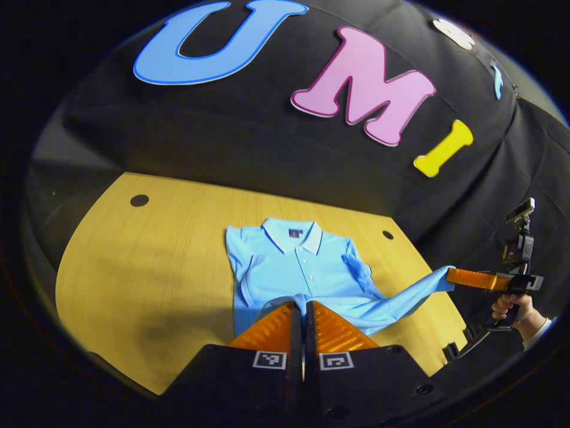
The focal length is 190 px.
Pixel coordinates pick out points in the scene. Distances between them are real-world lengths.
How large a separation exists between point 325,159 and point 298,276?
348 mm

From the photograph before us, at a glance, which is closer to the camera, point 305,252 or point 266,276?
point 266,276

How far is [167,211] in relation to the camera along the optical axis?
1.394 feet

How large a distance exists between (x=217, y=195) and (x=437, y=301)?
2.626 feet

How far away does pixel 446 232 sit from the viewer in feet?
2.250

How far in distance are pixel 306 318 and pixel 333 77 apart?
46.3cm

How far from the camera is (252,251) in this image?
0.408 metres

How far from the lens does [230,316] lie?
26.9 cm

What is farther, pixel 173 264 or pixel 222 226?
pixel 222 226

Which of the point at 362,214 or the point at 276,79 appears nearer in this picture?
the point at 276,79

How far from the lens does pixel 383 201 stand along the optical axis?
27.54 inches

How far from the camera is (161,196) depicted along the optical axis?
45.6 cm

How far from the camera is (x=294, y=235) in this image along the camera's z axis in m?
0.503

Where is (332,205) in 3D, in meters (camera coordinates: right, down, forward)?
(0.175, -0.037, 0.693)

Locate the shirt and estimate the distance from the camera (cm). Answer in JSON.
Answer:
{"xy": [298, 262], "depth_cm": 42.6}

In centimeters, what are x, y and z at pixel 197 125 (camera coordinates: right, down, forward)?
(-20.5, -22.3, 35.8)

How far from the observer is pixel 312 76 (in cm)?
30.0

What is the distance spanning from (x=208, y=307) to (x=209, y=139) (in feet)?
1.305

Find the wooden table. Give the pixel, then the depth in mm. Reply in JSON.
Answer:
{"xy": [164, 250], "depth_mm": 332}
